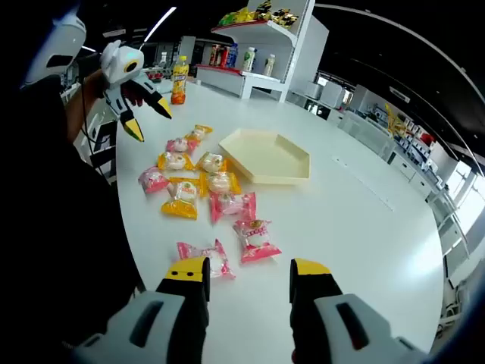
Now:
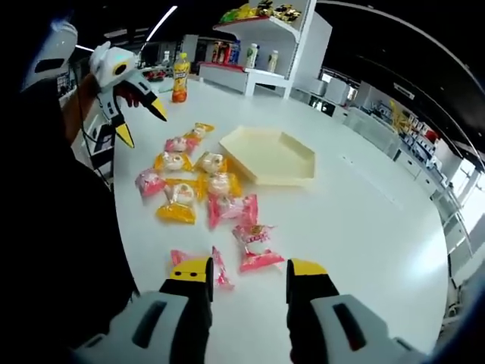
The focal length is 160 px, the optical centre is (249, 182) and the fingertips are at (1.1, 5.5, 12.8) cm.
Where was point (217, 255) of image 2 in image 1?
[219, 246]
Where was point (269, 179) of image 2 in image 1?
[265, 178]
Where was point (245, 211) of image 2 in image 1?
[244, 207]
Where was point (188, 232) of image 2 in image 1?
[191, 226]
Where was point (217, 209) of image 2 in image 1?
[218, 206]
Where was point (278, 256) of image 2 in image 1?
[276, 249]
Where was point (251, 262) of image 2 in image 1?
[251, 254]
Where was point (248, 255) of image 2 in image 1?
[249, 248]
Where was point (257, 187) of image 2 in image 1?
[254, 186]
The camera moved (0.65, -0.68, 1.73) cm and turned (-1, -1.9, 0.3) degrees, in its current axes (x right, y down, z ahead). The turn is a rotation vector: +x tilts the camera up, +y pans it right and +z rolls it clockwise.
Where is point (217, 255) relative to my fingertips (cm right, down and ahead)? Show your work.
Same point in image 1: (219, 246)
Lens distortion: too large to triangulate
Depth ~ 15.1 cm
Right of the camera ~ -3.4 cm
Down from the camera ~ 7.5 cm
From the fingertips = (right, down, depth) - fingertips = (-3.4, 7.5, 15.1) - (1.1, 5.5, 12.8) = (-4.5, 2.0, 2.3) cm
Would closing now pinch that exact spot? no
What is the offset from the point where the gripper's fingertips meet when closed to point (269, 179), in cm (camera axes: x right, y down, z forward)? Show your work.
Same point in image 1: (265, 178)
Lens distortion: small
With the camera's turn undone = (265, 178) rotated by (1, 1.9, -0.3) degrees = (270, 175)
Parallax in y = 175 - 179 = -4 px, too small to triangulate
Depth ~ 25.4 cm
Right of the camera = (x - centre x) * depth / focal length = (269 - 249) * 25.4 / 160 = 3.2 cm
Down from the camera = (y - centre y) * depth / focal length = (179 - 182) * 25.4 / 160 = -0.5 cm
From the fingertips = (right, down, depth) - fingertips = (3.2, -0.5, 25.4) - (1.1, 5.5, 12.8) = (2.1, -6.0, 12.6) cm
Would closing now pinch that exact spot? no
